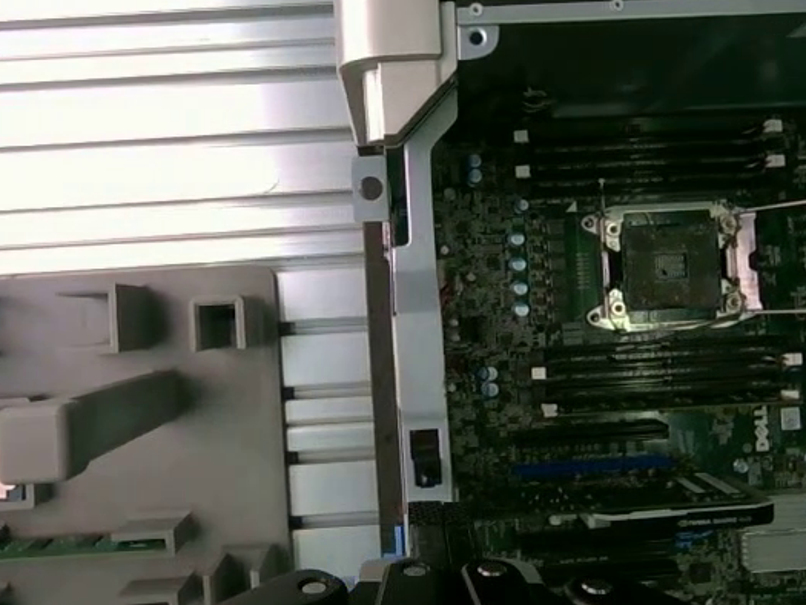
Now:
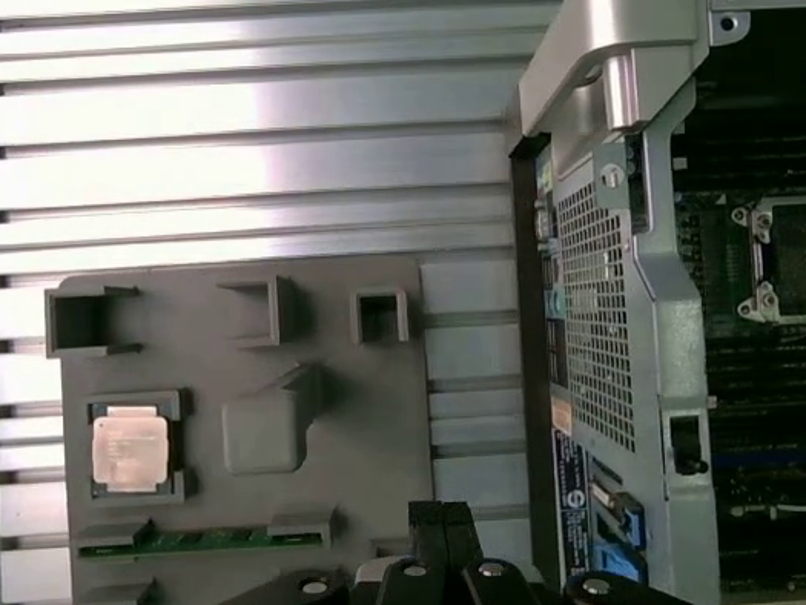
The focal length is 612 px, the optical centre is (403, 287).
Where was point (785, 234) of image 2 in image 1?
[635, 242]
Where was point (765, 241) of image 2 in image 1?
[615, 249]
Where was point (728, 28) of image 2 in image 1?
[477, 42]
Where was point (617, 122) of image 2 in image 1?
[372, 135]
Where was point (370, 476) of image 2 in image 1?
[224, 482]
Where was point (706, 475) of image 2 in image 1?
[445, 487]
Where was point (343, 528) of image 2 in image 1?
[196, 534]
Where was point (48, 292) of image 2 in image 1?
out of view
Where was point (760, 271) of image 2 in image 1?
[607, 279]
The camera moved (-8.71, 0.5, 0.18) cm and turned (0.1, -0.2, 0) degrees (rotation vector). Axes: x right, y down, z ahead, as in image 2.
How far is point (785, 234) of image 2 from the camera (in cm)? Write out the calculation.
Match in image 1: (635, 242)
Lens distortion: small
With the camera's turn undone = (635, 242) rotated by (-0.1, 0.2, 0) degrees = (637, 243)
Shift in x = 637 − 785 = -148 px
Pixels from centre = 637 − 403 = 234 px
Depth = (focal length × move right − pixels from centre × move ahead) ÷ shift = (612 × (-8.71) − 234 × 0.18) ÷ (-148) = (-5330.52 − 42.12) ÷ (-148) = -5372.64 ÷ (-148) = 36.3 cm
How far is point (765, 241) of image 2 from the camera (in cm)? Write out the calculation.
Match in image 1: (615, 249)
Lens distortion: small
With the camera's turn undone = (615, 249) rotated by (-0.1, 0.2, 0) degrees = (617, 250)
Shift in x = 617 − 765 = -148 px
Pixels from centre = 617 − 403 = 214 px
Depth = (focal length × move right − pixels from centre × move ahead) ÷ shift = (612 × (-8.71) − 214 × 0.18) ÷ (-148) = (-5330.52 − 38.52) ÷ (-148) = -5369.04 ÷ (-148) = 36.3 cm
